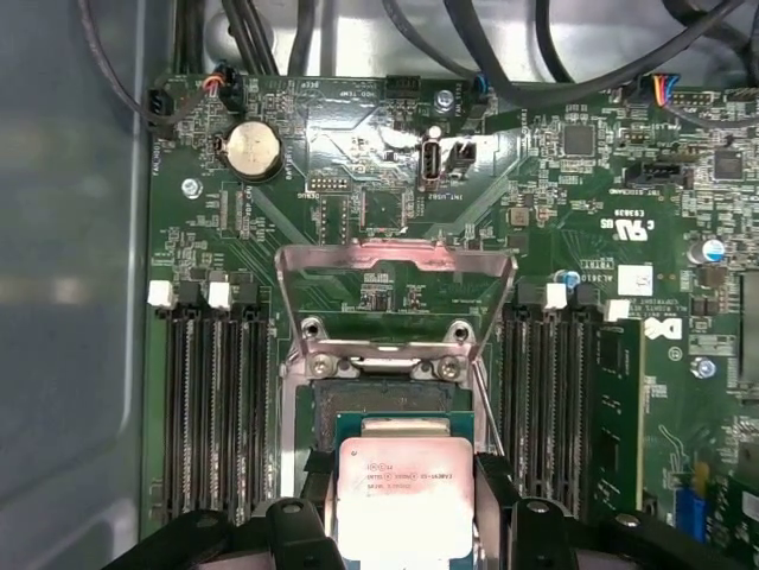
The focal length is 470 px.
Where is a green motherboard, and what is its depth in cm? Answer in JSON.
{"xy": [623, 397], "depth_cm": 15.3}
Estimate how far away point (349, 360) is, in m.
0.173
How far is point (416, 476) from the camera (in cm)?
14.6
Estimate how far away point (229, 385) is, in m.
0.174
